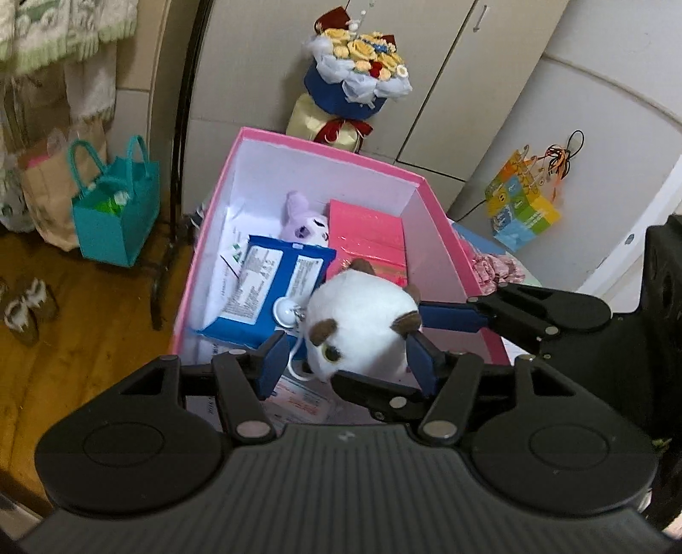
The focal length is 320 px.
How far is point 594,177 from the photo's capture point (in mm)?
666

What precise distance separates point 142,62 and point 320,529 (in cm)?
114.7

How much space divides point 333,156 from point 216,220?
0.142 metres

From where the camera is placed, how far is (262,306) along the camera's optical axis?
229 mm

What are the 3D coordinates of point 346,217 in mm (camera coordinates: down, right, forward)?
(-49, 2, 340)

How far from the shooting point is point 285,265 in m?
0.268

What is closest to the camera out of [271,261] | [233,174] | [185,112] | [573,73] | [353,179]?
[271,261]

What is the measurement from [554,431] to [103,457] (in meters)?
0.095

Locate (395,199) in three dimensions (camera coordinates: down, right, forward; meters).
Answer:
(-0.072, 0.058, 0.357)

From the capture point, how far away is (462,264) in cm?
25.9

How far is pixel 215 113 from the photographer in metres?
0.817

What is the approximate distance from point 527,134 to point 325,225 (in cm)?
100.4

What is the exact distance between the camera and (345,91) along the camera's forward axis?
1.981 ft

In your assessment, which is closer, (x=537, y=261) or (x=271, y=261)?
(x=271, y=261)

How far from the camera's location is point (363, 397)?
14.1 centimetres

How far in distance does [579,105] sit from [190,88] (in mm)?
1123

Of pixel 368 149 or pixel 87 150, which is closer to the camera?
pixel 87 150

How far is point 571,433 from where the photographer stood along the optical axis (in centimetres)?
4.9

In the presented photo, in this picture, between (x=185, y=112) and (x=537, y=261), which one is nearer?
(x=185, y=112)

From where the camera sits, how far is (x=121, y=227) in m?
0.654

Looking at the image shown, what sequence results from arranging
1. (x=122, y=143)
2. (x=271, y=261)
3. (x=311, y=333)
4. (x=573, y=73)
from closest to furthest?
1. (x=311, y=333)
2. (x=271, y=261)
3. (x=573, y=73)
4. (x=122, y=143)

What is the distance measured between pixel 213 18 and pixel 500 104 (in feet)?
3.220

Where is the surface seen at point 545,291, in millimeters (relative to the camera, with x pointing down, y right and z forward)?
(18, 128, 174)
